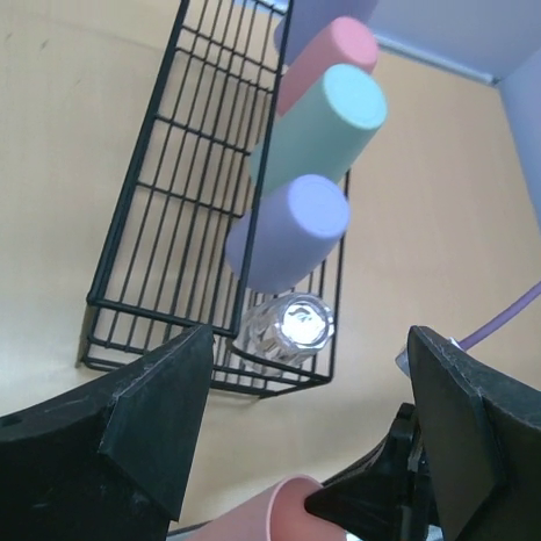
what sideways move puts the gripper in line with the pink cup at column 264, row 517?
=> 39 millimeters to the left
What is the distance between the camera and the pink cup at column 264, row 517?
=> approximately 317 millimeters
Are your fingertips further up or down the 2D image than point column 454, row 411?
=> up
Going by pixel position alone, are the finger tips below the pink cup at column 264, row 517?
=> no
